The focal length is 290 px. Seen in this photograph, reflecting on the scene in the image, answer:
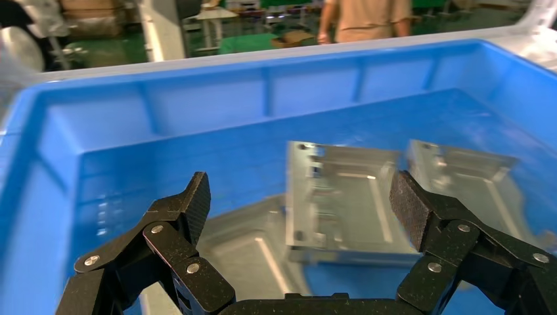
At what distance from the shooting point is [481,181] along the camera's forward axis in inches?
11.17

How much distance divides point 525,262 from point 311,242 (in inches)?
4.97

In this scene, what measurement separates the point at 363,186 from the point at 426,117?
17.3 centimetres

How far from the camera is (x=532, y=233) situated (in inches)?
9.78

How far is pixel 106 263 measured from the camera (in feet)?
0.30

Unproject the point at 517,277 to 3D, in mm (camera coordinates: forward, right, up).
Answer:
(90, 76, -37)

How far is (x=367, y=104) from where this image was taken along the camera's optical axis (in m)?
0.39

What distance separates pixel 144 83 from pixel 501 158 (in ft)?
1.19

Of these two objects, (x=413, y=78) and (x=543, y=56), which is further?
(x=543, y=56)

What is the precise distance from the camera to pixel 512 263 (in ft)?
0.30

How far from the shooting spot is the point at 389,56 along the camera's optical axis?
353 millimetres

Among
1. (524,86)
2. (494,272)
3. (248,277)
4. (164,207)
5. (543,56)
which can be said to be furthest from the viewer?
(543,56)

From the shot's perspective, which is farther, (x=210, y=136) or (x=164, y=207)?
(x=210, y=136)

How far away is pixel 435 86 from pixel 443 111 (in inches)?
2.13

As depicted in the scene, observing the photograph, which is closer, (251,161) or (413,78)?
(251,161)

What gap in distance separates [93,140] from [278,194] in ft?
0.68

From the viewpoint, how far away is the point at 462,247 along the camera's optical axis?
0.09m

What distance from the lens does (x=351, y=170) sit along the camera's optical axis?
280mm

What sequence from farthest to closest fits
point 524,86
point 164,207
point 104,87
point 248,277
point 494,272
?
point 524,86 > point 104,87 > point 248,277 > point 164,207 > point 494,272

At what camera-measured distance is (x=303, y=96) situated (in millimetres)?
346

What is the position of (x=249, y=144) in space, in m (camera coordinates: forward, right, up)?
(0.320, -0.033, 0.018)

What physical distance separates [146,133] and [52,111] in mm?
83

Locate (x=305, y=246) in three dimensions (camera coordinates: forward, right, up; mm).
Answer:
(197, 18, -59)
